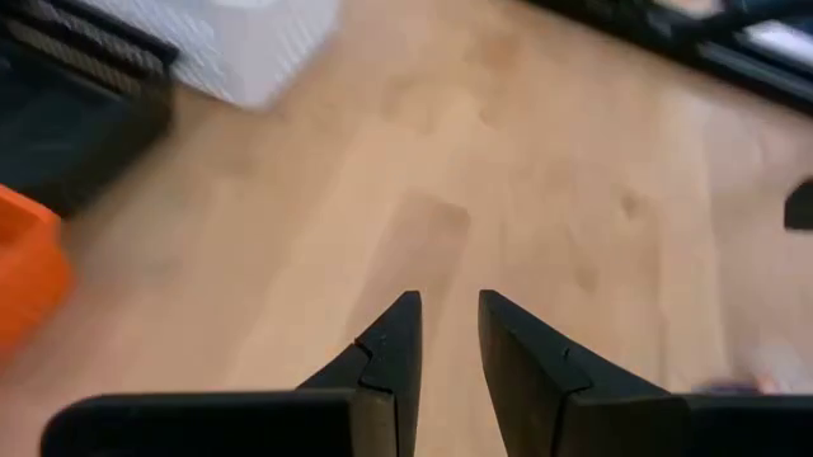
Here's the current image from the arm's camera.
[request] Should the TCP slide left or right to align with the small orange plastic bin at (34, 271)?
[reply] left
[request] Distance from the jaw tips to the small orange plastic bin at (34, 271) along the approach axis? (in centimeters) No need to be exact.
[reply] 6 centimetres
